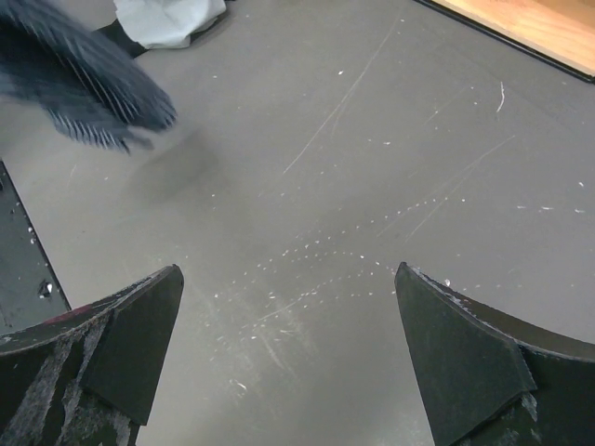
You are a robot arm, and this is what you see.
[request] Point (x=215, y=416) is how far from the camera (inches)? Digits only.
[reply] 12.7
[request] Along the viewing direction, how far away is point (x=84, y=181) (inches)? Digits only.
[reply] 17.3
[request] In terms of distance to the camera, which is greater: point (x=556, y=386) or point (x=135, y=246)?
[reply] point (x=135, y=246)
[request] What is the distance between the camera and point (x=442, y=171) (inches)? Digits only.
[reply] 14.6
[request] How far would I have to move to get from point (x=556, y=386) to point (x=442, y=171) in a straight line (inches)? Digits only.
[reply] 13.3
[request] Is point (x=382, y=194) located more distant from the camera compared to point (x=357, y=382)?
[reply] yes
